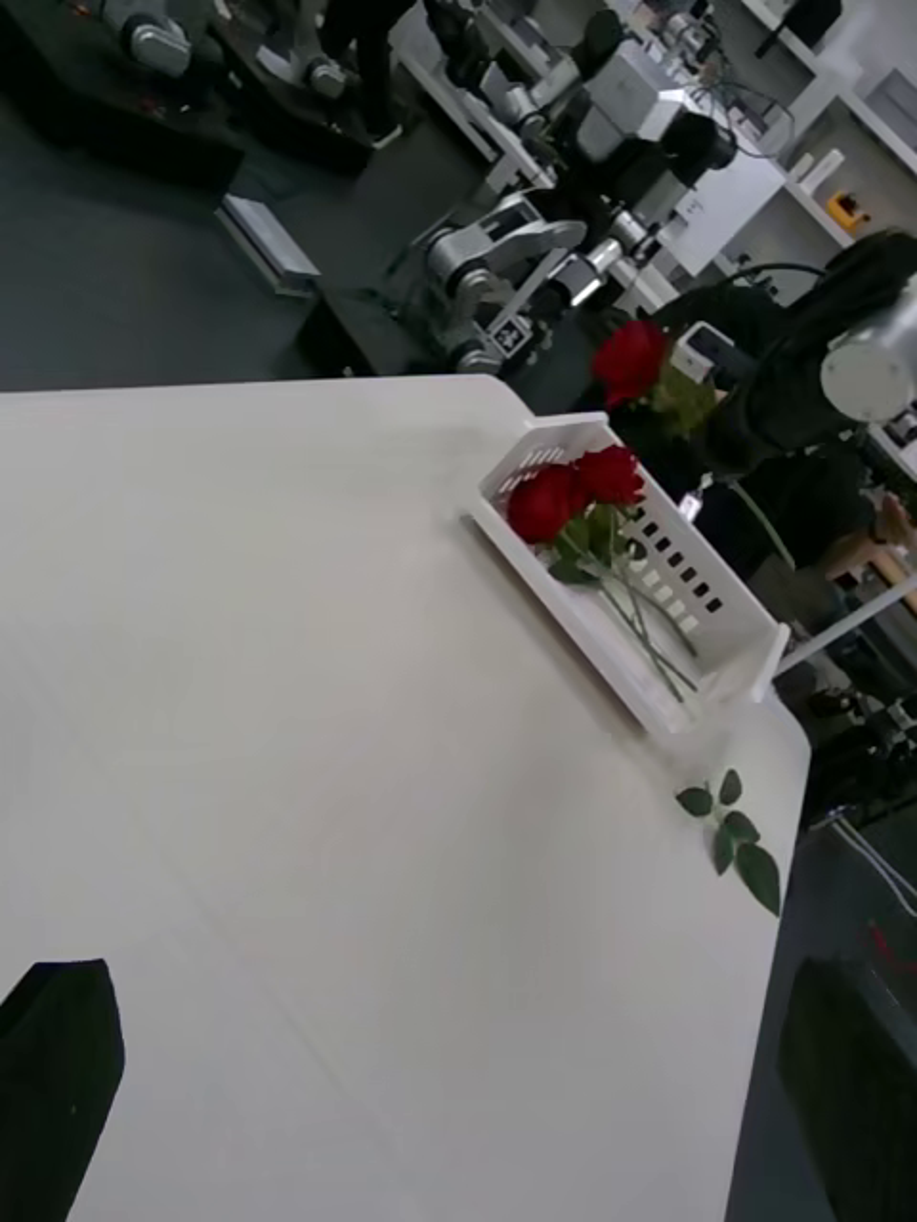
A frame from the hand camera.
How wide does the red flower at (616, 472) measure?
A. 12 cm
B. 7 cm
C. 4 cm
D. 21 cm
B.

What's the distance to the deep red rose at (543, 506) from the camera position?
A. 82 cm
B. 56 cm
A.

